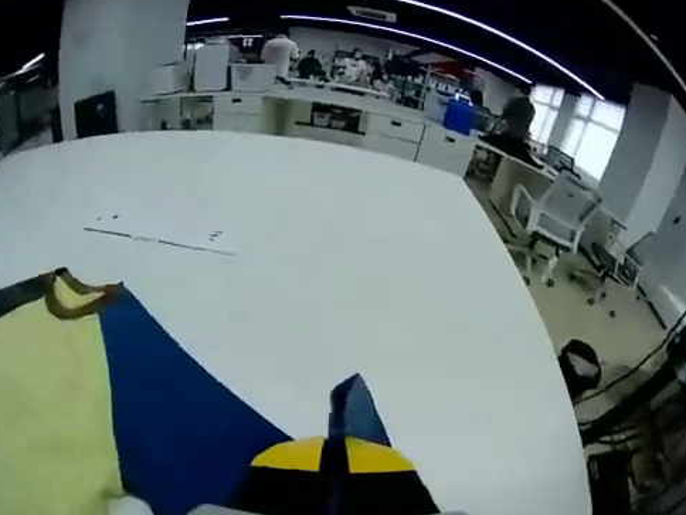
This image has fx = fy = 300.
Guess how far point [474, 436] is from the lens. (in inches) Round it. 9 in
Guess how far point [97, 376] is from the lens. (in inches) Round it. 7 in
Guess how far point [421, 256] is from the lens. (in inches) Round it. 17 in
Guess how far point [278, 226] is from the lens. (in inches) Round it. 17 in
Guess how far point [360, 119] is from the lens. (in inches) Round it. 169 in
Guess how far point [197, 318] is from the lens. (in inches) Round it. 11 in
